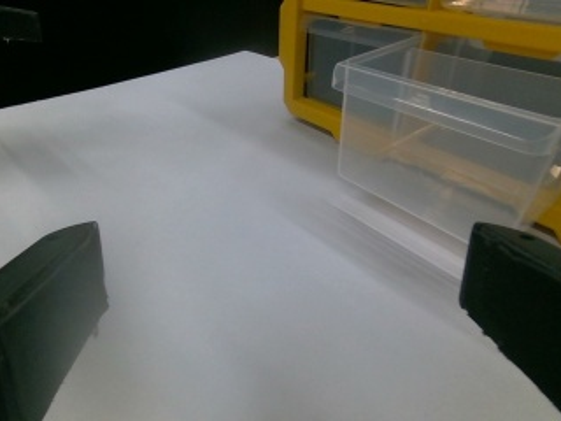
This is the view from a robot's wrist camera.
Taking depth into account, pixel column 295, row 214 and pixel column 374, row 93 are 103 millimetres apart.
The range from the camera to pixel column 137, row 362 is 182 millimetres.
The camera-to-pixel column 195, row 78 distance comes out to 520 millimetres.
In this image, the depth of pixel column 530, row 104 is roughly 251 millimetres.
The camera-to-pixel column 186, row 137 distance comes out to 377 millimetres.
